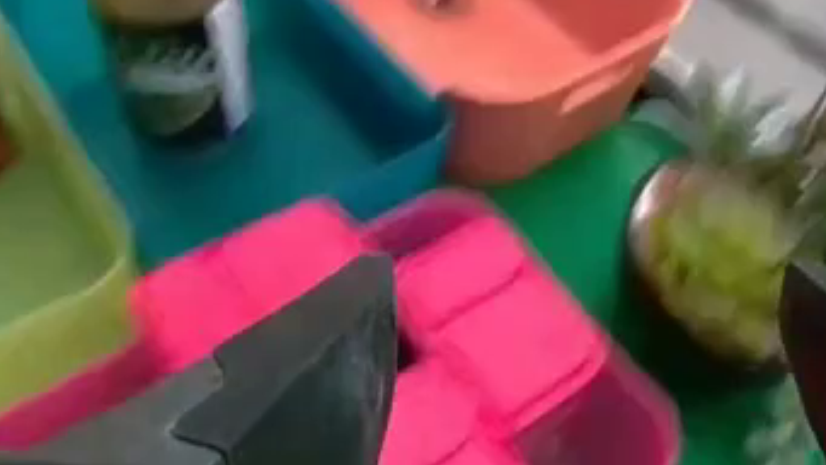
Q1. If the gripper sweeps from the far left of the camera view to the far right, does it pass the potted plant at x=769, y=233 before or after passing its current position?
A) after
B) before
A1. A)

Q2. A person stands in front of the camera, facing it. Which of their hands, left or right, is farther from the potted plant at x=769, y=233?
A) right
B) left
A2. A)

